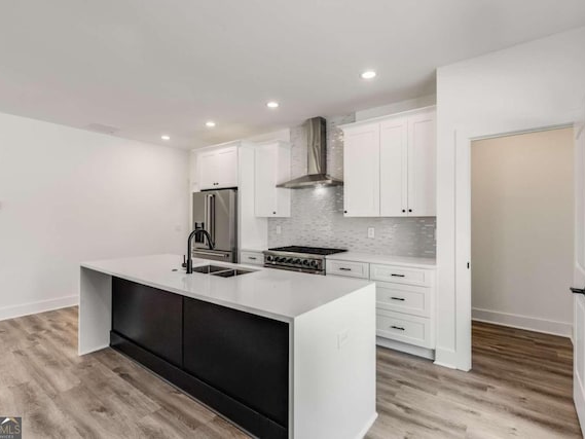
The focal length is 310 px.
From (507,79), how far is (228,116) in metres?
3.04

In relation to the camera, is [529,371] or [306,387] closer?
[306,387]

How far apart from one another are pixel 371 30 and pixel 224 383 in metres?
2.65

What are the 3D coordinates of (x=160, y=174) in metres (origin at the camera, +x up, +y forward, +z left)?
(0.85, 5.83, 2.48)

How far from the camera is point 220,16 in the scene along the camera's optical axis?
2.09 meters

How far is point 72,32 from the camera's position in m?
2.21

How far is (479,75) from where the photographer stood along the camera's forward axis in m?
2.68

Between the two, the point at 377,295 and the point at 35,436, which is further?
the point at 377,295

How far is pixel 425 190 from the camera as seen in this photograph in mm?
3209

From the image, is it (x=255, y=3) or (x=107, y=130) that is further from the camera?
(x=107, y=130)

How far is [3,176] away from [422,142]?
5.13 metres

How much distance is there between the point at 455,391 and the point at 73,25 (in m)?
3.81

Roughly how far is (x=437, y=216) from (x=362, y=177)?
1035 millimetres

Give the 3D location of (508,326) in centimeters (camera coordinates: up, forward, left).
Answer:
(-127, 378, -255)

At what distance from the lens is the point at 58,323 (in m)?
3.83

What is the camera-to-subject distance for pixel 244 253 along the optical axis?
14.8 feet

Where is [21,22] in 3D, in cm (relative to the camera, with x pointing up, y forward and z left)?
(134, 208, 185)

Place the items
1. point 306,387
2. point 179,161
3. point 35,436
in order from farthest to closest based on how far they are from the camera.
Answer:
point 179,161 > point 35,436 > point 306,387

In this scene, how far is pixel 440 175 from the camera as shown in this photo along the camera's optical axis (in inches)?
112

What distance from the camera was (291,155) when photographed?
15.5 feet

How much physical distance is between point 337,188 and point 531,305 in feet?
8.60

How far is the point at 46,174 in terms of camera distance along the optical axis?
4.36 metres

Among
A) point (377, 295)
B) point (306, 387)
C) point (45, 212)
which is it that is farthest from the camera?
point (45, 212)
